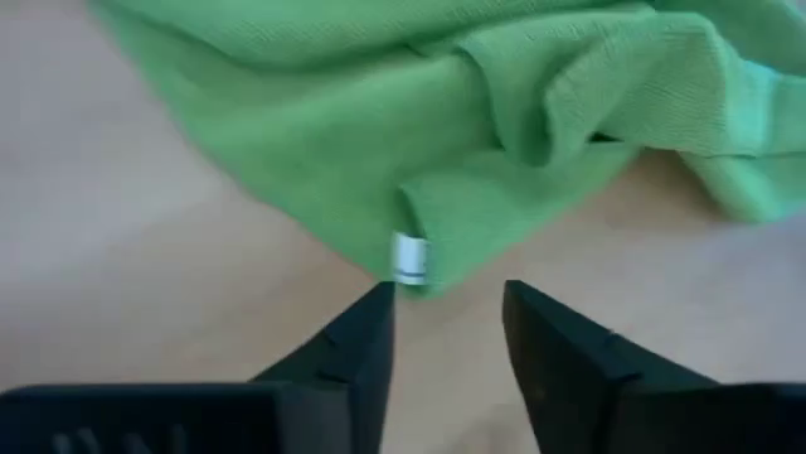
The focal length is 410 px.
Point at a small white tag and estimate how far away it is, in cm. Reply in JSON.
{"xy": [409, 246], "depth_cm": 16.4}
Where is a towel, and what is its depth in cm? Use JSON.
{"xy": [430, 119], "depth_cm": 16.4}
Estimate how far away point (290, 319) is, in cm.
17.2
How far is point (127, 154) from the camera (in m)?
0.16
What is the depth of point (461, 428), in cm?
18.4
